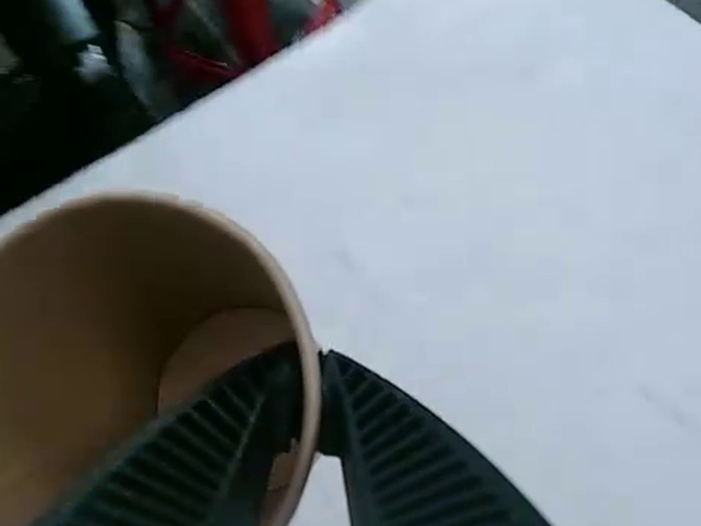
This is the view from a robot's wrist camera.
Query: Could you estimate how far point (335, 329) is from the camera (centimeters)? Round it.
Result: 40cm.
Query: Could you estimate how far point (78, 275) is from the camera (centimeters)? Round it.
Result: 16cm.
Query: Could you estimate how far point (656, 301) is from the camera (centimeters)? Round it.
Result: 38cm.
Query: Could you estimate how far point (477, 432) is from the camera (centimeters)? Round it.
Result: 37cm.
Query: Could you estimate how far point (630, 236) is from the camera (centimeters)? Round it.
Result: 40cm.
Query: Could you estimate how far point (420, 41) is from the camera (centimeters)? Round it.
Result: 48cm.
